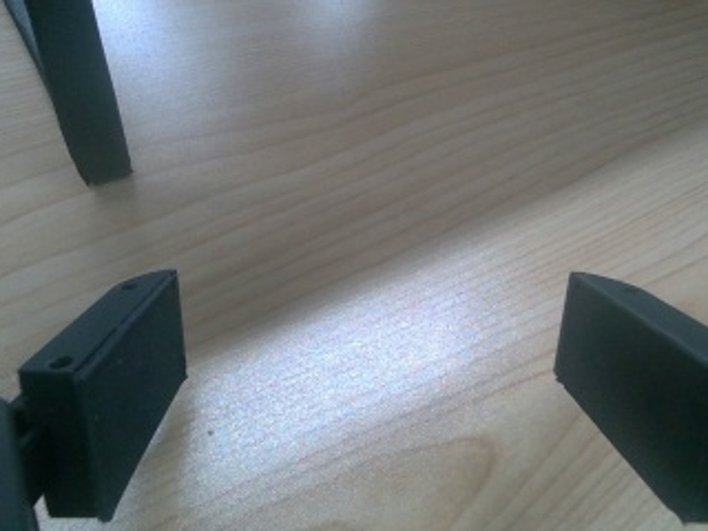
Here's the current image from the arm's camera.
Prompt: Tell me if pixel [653, 206] is beyond 9 centimetres from the camera.
Response: Yes

Prompt: How far from the camera would you say the table at [392, 332] is, in cm? Round it. Tell me briefly.
Response: Estimated at 13 centimetres.

Prompt: What's the camera's distance to pixel [195, 335], in cm? Round it. Tell me briefly.
Response: Roughly 12 centimetres from the viewpoint.

Prompt: What's the camera depth reading for pixel [574, 436], in cm? Round it. Tell me briefly.
Response: Its depth is about 12 centimetres.

